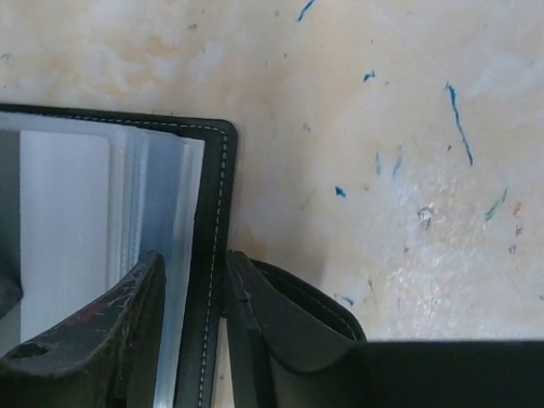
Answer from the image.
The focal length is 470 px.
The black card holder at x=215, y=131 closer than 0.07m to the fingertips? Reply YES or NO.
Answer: YES.
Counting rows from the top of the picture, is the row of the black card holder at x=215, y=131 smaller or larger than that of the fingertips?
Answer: Smaller.
